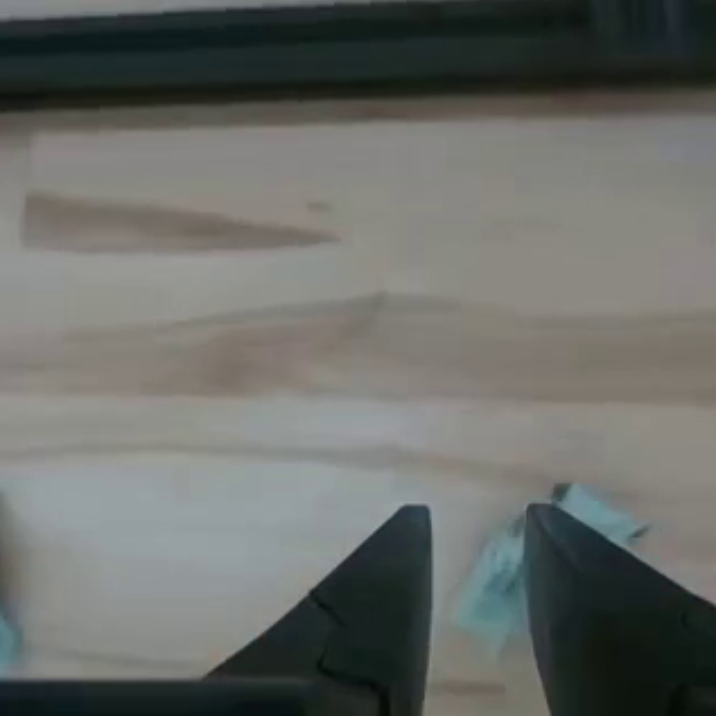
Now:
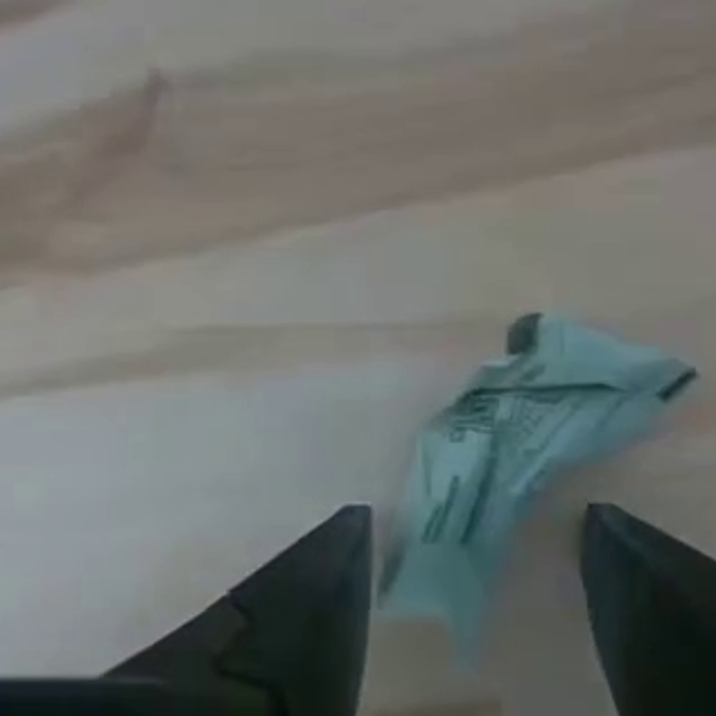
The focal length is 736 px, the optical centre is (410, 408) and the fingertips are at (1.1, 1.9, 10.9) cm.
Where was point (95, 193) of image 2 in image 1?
[334, 352]
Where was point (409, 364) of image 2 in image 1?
[493, 491]
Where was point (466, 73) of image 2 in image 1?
[560, 335]
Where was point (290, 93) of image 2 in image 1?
[456, 322]
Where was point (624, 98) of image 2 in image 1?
[647, 370]
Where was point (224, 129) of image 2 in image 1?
[415, 333]
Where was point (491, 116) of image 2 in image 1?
[569, 362]
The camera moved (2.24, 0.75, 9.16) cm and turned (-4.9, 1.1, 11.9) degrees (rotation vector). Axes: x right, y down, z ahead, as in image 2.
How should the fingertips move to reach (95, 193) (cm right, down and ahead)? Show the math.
Match in image 1: (334, 352)
Lens distortion: small
With the camera's turn undone = (334, 352) rotated by (4.9, -1.1, -11.9) degrees = (302, 307)
Disparity in x = 302 - 95 = 207 px
Pixels from centre = 302 - 410 = -108 px
Depth = (focal length * move right - pixels from centre * move ahead) / disparity = (736 * 2.24 - (-108) * 9.16) / 207 = (1648.64 - (-989.28)) / 207 = 2637.92 / 207 = 12.7 cm
Right of the camera = (x - centre x) * depth / focal length = (95 - 410) * 12.7 / 736 = -5.4 cm
Down from the camera = (y - centre y) * depth / focal length = (193 - 408) * 12.7 / 736 = -3.7 cm
From the fingertips = (right, down, depth) - fingertips = (-5.4, -3.7, 12.7) - (1.1, 1.9, 10.9) = (-6.5, -5.6, 1.8) cm
Would closing now pinch that exact spot? no
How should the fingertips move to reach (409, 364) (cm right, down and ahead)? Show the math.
Match in image 1: (493, 491)
Lens distortion: small
With the camera's turn undone = (493, 491) rotated by (4.9, -1.1, -11.9) degrees = (487, 411)
Disparity in x = 487 - 409 = 78 px
Pixels from centre = 487 - 410 = 77 px
Depth = (focal length * move right - pixels from centre * move ahead) / disparity = (736 * 2.24 - 77 * 9.16) / 78 = (1648.64 - 705.32) / 78 = 943.32 / 78 = 12.1 cm
Right of the camera = (x - centre x) * depth / focal length = (409 - 410) * 12.1 / 736 = 0.0 cm
Down from the camera = (y - centre y) * depth / focal length = (364 - 408) * 12.1 / 736 = -0.7 cm
From the fingertips = (right, down, depth) - fingertips = (0.0, -0.7, 12.1) - (1.1, 1.9, 10.9) = (-1.1, -2.6, 1.2) cm
Would closing now pinch that exact spot? no
